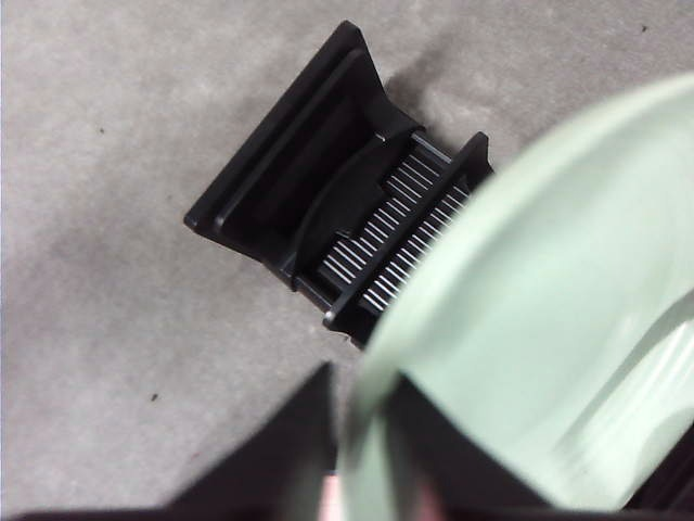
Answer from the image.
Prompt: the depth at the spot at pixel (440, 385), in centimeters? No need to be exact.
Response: 14 centimeters

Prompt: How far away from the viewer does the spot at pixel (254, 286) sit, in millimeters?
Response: 290 millimeters

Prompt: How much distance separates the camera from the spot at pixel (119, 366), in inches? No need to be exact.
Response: 12 inches

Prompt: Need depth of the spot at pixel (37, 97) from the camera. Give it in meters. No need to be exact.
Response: 0.35 meters

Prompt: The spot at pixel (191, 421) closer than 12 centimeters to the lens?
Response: no

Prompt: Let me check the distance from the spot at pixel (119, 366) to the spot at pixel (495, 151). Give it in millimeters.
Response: 256 millimeters

